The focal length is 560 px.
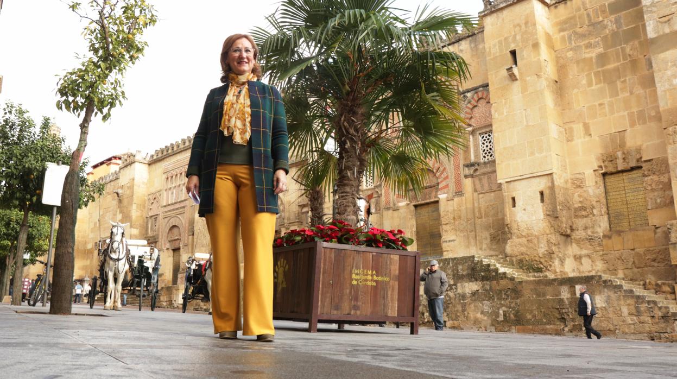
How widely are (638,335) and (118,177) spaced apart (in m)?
30.2

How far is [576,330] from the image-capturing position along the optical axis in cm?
1059

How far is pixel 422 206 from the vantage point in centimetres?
1756

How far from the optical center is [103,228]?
34.2 metres

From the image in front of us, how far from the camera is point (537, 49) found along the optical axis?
14.3m

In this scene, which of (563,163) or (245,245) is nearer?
(245,245)

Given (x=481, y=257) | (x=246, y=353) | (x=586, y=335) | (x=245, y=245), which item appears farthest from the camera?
(x=481, y=257)

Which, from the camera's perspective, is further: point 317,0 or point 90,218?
point 90,218

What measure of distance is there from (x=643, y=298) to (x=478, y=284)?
10.8ft

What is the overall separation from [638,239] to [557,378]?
13.1 metres

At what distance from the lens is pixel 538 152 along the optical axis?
13.8m

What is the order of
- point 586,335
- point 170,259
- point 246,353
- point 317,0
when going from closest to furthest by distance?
1. point 246,353
2. point 317,0
3. point 586,335
4. point 170,259

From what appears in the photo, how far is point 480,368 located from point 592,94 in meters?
14.1

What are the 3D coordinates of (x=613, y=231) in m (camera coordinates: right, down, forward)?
(6.63, 1.00, 13.44)

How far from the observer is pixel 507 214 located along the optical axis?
14008mm

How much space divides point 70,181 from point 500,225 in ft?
37.3

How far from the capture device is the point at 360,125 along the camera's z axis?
736 cm

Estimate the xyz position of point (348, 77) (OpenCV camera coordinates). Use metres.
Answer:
(0.14, -1.50, 7.47)

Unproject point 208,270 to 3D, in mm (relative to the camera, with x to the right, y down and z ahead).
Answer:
(-3136, 1961, 13453)

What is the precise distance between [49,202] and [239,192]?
7.76 m

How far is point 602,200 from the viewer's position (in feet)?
45.1

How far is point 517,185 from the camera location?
1397cm

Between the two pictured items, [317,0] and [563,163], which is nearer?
[317,0]
